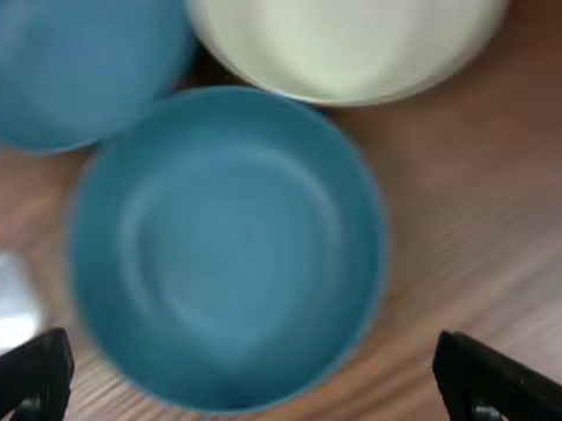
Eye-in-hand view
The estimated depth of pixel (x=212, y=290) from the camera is 27.5 centimeters.
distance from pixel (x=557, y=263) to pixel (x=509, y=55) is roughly 15.2 centimeters
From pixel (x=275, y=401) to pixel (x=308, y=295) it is 7.2 centimeters.
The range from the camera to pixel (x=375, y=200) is 23.9 centimeters.
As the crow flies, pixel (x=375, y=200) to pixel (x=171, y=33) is 22.1 centimeters.
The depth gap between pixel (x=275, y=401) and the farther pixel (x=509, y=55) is 6.0 centimeters.
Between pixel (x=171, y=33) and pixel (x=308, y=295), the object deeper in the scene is pixel (x=171, y=33).
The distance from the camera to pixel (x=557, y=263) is 25.9 centimeters.
